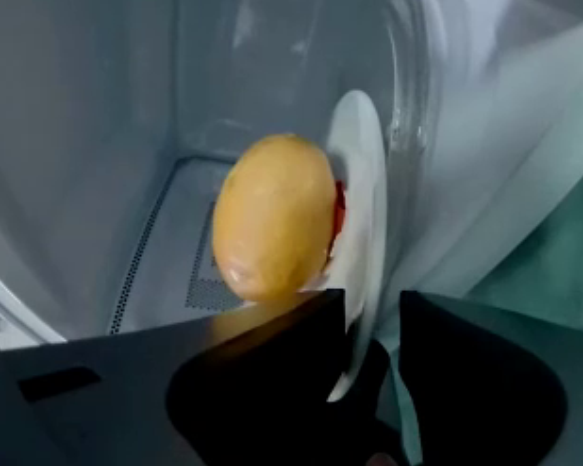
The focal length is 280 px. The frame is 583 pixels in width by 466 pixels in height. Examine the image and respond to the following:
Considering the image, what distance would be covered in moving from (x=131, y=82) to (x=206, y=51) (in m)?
0.083

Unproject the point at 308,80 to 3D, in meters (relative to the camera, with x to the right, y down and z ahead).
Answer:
(0.012, -0.163, 0.280)

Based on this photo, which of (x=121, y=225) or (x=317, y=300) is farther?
(x=121, y=225)

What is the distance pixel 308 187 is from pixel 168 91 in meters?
0.245

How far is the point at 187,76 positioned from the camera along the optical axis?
28.4 cm

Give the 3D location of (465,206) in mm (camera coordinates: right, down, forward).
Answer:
(50, -6, 73)

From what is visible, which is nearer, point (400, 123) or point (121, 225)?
point (400, 123)

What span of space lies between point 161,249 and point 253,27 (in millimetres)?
237

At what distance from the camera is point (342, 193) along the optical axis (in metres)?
0.138

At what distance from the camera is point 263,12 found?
228 mm

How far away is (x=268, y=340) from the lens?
0.077 metres

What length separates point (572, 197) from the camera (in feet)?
0.220

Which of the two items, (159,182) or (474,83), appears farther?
(159,182)

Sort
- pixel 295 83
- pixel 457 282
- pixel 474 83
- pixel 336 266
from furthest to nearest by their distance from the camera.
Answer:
pixel 295 83 → pixel 336 266 → pixel 457 282 → pixel 474 83

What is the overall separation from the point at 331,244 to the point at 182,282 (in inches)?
7.91

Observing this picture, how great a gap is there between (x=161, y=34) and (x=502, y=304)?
1.071 feet

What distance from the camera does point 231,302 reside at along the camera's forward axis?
0.961 ft

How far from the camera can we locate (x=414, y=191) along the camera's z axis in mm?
106

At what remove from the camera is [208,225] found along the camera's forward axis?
1.132ft

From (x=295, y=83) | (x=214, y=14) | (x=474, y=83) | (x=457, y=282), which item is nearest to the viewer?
(x=474, y=83)

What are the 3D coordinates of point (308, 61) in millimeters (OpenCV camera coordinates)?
(10, -178, 266)

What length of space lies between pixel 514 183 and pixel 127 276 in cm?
29.1

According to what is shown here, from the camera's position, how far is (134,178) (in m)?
0.282
